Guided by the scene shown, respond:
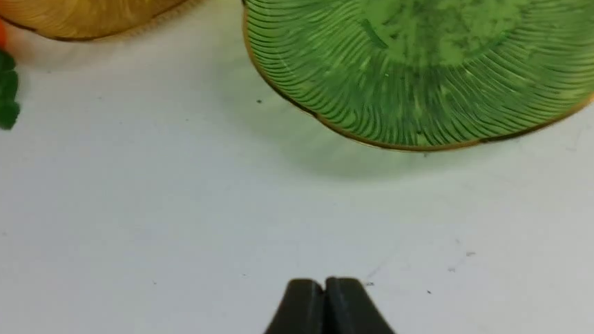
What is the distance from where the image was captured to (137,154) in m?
0.44

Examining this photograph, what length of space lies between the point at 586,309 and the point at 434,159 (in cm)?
11.4

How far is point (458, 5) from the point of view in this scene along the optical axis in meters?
0.40

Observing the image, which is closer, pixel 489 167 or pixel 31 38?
pixel 489 167

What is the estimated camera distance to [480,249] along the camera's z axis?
1.139ft

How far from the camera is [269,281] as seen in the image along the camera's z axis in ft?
1.24

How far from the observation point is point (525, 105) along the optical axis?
0.35m

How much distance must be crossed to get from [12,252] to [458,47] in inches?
13.13

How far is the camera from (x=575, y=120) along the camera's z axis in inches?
14.08

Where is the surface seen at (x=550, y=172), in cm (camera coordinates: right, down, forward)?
(14.2, 0.3, 35.2)

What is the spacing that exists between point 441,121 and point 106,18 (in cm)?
25.9

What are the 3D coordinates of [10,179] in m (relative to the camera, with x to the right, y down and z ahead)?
(-0.213, 0.010, 0.471)

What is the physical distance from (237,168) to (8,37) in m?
0.25

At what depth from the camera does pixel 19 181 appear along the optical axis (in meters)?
0.47

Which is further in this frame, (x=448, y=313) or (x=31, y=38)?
(x=31, y=38)

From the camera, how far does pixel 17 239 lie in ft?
1.47

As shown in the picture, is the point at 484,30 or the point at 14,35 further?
the point at 14,35

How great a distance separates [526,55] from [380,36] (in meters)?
0.09

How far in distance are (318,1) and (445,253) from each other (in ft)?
0.62

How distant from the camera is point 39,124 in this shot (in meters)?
0.48

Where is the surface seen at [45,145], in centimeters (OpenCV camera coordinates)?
(-18.8, -1.6, 47.3)
